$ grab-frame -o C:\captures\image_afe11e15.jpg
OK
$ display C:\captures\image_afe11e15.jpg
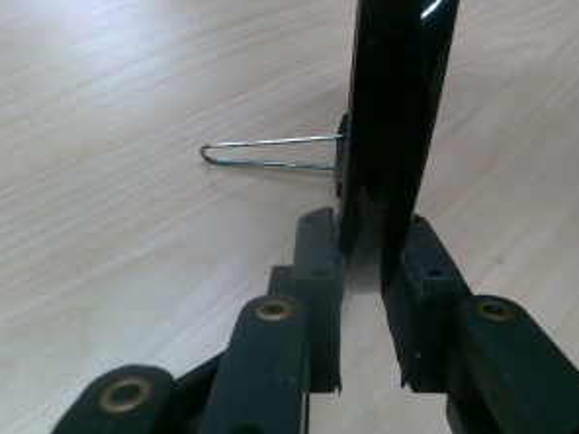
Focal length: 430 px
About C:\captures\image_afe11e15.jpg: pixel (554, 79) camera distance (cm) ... 30.9
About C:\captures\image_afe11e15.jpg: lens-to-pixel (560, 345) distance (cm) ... 19.9
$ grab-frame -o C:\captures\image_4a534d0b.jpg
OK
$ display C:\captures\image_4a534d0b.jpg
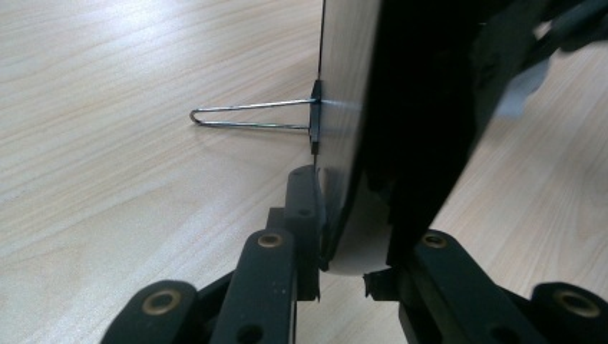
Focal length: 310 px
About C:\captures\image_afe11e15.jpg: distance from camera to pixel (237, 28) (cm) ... 28.1
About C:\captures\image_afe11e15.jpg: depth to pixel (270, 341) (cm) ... 6.6
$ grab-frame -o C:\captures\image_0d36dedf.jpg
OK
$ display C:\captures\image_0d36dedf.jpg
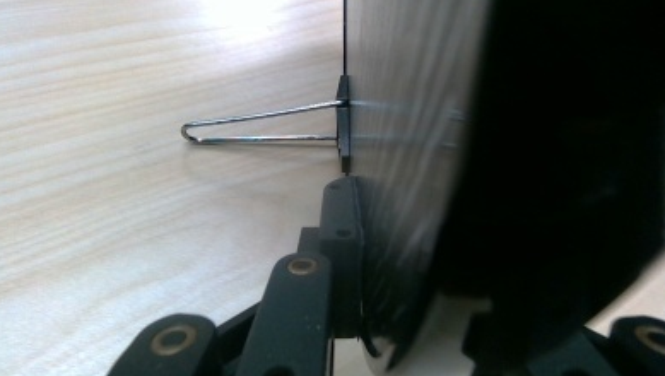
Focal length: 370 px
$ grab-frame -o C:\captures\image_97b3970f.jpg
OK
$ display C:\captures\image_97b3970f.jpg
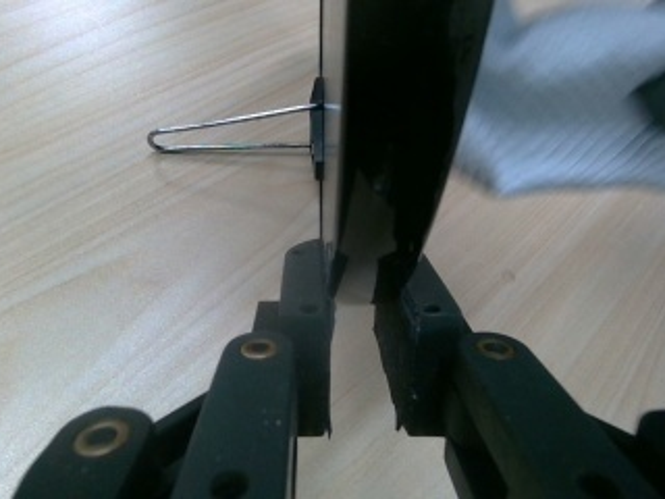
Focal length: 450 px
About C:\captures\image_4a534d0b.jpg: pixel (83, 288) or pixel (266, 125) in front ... pixel (83, 288)
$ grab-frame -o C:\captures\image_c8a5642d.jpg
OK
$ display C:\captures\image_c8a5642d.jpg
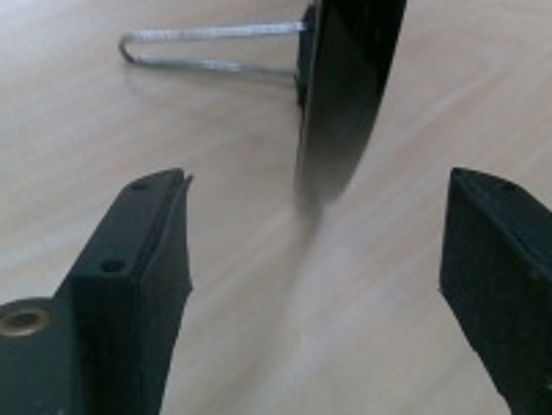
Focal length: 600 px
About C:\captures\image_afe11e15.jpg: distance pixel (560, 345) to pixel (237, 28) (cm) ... 26.4
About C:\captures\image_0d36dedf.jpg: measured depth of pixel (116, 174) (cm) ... 15.7
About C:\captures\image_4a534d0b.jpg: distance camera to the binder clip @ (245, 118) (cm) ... 19.3
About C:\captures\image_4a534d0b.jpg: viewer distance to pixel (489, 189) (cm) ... 20.9
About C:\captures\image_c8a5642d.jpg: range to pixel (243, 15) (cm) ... 25.9
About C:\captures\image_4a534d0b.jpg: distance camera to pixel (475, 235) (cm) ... 18.9
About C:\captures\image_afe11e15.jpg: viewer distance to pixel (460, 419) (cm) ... 6.9
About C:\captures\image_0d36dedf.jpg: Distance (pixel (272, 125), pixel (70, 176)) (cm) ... 8.7
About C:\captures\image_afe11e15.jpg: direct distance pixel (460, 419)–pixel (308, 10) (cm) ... 29.6
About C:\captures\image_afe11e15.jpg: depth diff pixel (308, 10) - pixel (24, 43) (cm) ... 5.7
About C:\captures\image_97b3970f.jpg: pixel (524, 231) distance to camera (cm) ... 21.8
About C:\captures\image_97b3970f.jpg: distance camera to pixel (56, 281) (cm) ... 15.8
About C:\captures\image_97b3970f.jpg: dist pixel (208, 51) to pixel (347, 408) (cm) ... 18.2
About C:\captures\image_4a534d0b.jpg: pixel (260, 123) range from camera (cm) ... 19.3
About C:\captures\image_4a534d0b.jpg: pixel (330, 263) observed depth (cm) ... 7.4
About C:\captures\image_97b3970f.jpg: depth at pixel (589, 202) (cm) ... 23.6
